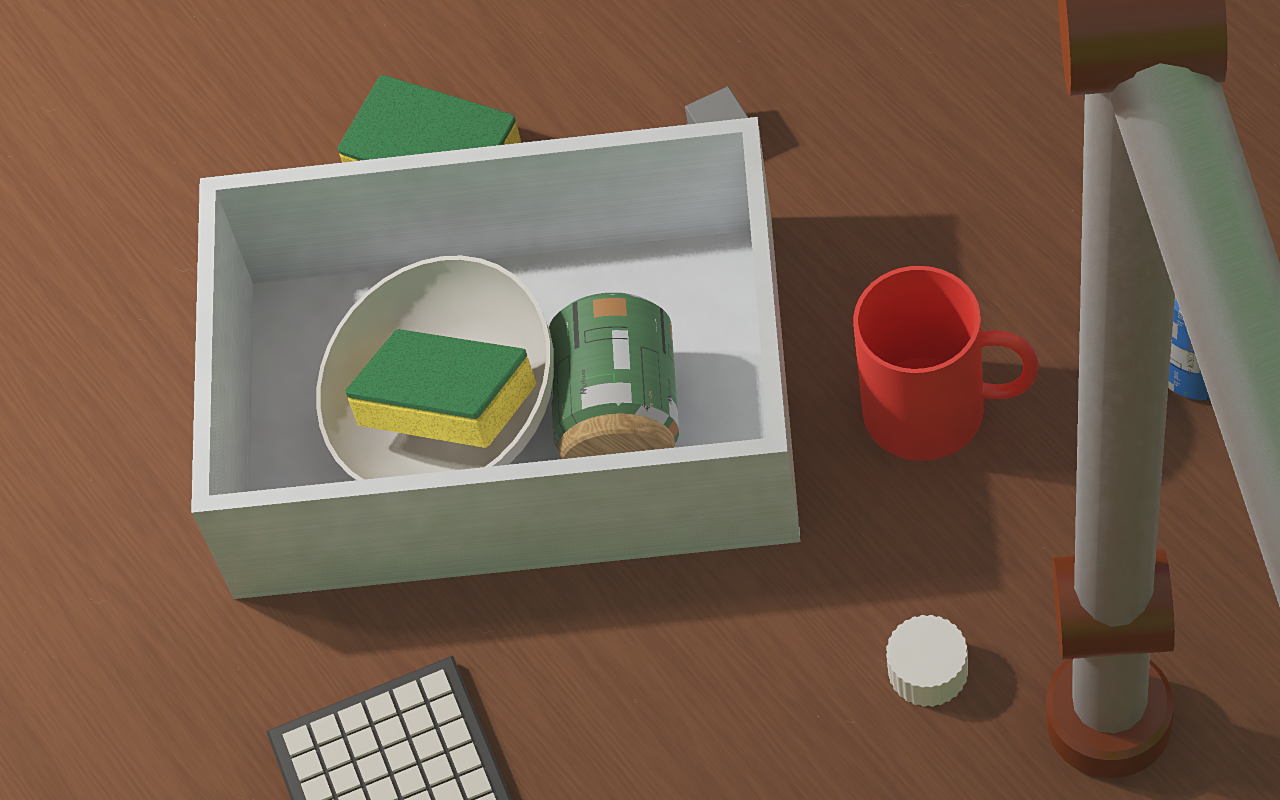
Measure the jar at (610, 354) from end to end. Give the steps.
True span ≈ 11.1 cm
Edges: (606, 293), (617, 453)
Apparent span = √((617 - 606)² + (453 - 293)²) = 160 px
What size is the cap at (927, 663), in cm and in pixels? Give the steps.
True span ≈ 5.6 cm
Edges: (927, 616), (927, 705)
Apparent span = 705 - 616 = 89 px
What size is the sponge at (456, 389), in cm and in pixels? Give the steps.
True span ≈ 11.3 cm
Edges: (359, 373), (522, 401)
Apparent span = √((522 - 359)² + (401 - 373)²) = 165 px
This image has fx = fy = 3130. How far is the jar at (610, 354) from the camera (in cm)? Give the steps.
Distance from the camera = focal length × true span / apparent span = 3130 × 11.1 / 160 = 217.1 cm
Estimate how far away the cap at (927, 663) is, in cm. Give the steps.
Distance from the camera = focal length × true span / apparent span = 3130 × 5.6 / 89 = 196.9 cm
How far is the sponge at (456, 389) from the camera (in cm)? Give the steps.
Distance from the camera = focal length × true span / apparent span = 3130 × 11.3 / 165 = 214.4 cm
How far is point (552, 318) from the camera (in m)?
2.170
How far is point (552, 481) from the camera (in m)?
1.976
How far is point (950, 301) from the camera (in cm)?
204.6
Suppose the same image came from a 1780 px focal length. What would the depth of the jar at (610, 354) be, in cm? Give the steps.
Distance from the camera = focal length × true span / apparent span = 1780 × 11.1 / 160 = 123.5 cm
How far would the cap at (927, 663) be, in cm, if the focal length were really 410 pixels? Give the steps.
Distance from the camera = focal length × true span / apparent span = 410 × 5.6 / 89 = 25.8 cm
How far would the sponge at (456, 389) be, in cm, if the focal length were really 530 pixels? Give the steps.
Distance from the camera = focal length × true span / apparent span = 530 × 11.3 / 165 = 36.3 cm
